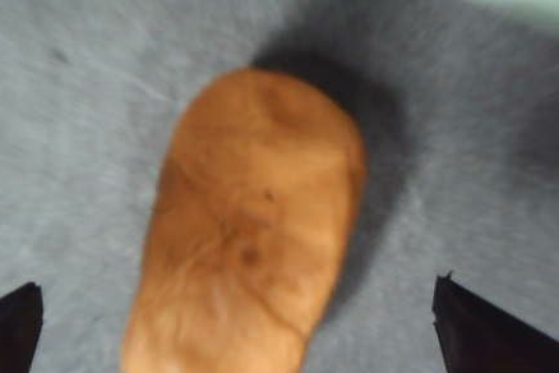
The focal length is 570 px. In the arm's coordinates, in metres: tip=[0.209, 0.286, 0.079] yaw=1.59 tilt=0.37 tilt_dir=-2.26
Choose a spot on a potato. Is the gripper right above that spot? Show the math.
Potato: at (244, 244)
Where the gripper would land: (249, 290)
Error right in the picture ≈ -0.002 m
Error up in the picture ≈ 0.010 m
Picture right, in the arm's axes = (cos(yaw), sin(yaw)) = (cos(1.59), sin(1.59)) = (-0.019, 1.000)
Picture up, in the arm's axes = (-sin(yaw), cos(yaw)) = (-1.000, -0.019)
Move = error right × picture right + error up × picture up = -0.002 × (-0.019, 1.000) + 0.010 × (-1.000, -0.019) = (-0.010, -0.002) m
New position = tip + move = (0.209, 0.286) + (-0.010, -0.002) = (0.199, 0.284) m
Length of the move = √((-0.010)² + (-0.002)²) = 0.010 m
Lined up (within 0.02 m)? 0.010 < 0.02, so yes
